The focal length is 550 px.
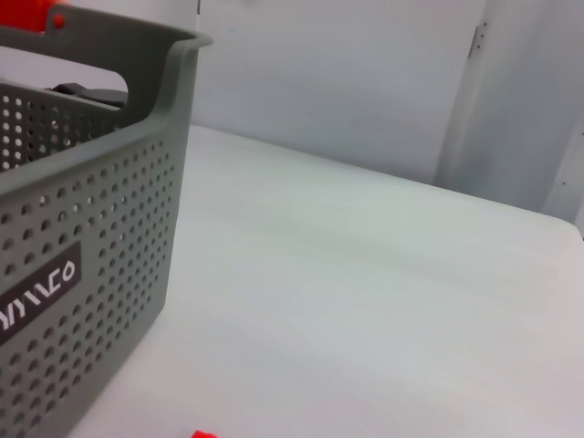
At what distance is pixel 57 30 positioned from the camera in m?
0.392

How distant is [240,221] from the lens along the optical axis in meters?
0.587

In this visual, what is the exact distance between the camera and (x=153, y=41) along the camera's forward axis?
371 millimetres

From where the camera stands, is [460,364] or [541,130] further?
[541,130]

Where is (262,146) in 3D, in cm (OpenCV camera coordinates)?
(-3.7, -11.9, 86.6)

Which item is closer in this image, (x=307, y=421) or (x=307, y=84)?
(x=307, y=421)

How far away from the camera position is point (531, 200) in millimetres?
1012

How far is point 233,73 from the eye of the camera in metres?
0.878

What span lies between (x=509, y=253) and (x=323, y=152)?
355 millimetres

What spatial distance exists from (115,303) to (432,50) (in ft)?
2.100

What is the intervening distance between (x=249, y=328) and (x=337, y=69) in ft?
1.759

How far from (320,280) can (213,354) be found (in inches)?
5.90

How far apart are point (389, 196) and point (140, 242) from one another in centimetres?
47.8

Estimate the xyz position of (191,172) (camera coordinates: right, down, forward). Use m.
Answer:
(-0.120, -0.064, 0.704)

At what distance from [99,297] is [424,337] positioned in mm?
261

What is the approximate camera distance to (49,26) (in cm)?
39.4

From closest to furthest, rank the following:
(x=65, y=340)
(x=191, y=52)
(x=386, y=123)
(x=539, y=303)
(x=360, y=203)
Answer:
(x=65, y=340) < (x=191, y=52) < (x=539, y=303) < (x=360, y=203) < (x=386, y=123)

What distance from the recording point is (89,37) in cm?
38.6

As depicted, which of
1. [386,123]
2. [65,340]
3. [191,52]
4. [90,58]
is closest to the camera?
[65,340]

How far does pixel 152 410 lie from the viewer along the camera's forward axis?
1.040 ft

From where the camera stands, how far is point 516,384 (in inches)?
15.79

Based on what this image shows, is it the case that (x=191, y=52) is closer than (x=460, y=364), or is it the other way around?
(x=191, y=52)

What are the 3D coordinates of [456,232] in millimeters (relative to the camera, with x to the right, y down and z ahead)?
(201, 11, 657)
